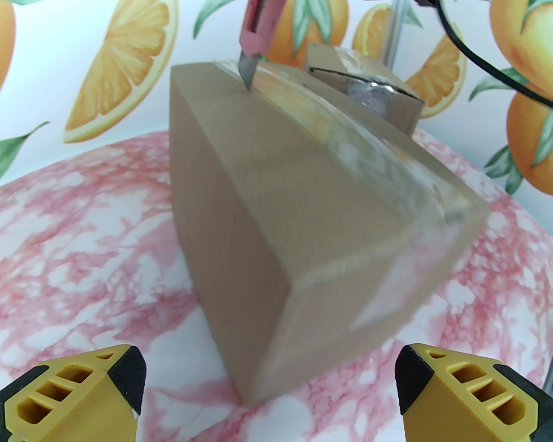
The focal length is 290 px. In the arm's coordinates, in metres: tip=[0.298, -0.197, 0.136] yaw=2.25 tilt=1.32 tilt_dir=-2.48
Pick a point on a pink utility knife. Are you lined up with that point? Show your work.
Pink utility knife: pixel (262, 17)
Where the gripper would land if it went straight down: (243, 417)
Offset right in the image ≈ -0.003 m
Offset up in the image ≈ 0.128 m
Image right, in the arm's axes = (cos(yaw), sin(yaw)) = (cos(2.25), sin(2.25)) = (-0.628, 0.778)
Image up, in the arm's axes = (-sin(yaw), cos(yaw)) = (-0.778, -0.628)
Move = offset right × image right + offset up × image up = -0.003 × (-0.628, 0.778) + 0.128 × (-0.778, -0.628) = (-0.098, -0.083) m
New position = tip + move = (0.298, -0.197) + (-0.098, -0.083) = (0.200, -0.280) m
Length of the move = √((-0.098)² + (-0.083)²) = 0.128 m
Lined up (within 0.02 m)? 0.128 ≥ 0.02, so no
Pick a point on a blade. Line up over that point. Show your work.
Blade: pixel (246, 63)
Where the gripper would land if it went straight down: (243, 417)
Offset right in the image ≈ -0.010 m
Offset up in the image ≈ 0.144 m
Image right, in the arm's axes = (cos(yaw), sin(yaw)) = (cos(2.25), sin(2.25)) = (-0.628, 0.778)
Image up, in the arm's axes = (-sin(yaw), cos(yaw)) = (-0.778, -0.628)
Move = offset right × image right + offset up × image up = -0.010 × (-0.628, 0.778) + 0.144 × (-0.778, -0.628) = (-0.106, -0.098) m
New position = tip + move = (0.298, -0.197) + (-0.106, -0.098) = (0.192, -0.295) m
Length of the move = √((-0.106)² + (-0.098)²) = 0.144 m
Lined up before the move (within 0.02 m)? 0.144 ≥ 0.02, so no
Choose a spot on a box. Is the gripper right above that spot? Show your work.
Box: pixel (352, 72)
Where the gripper would land if it went straight down: (243, 417)
Offset right in the image ≈ 0.098 m
Offset up in the image ≈ 0.261 m
Image right, in the arm's axes = (cos(yaw), sin(yaw)) = (cos(2.25), sin(2.25)) = (-0.628, 0.778)
Image up, in the arm's axes = (-sin(yaw), cos(yaw)) = (-0.778, -0.628)
Move = offset right × image right + offset up × image up = 0.098 × (-0.628, 0.778) + 0.261 × (-0.778, -0.628) = (-0.265, -0.088) m
New position = tip + move = (0.298, -0.197) + (-0.265, -0.088) = (0.033, -0.285) m
Length of the move = √((-0.265)² + (-0.088)²) = 0.279 m
Lined up (within 0.02 m)? 0.279 ≥ 0.02, so no
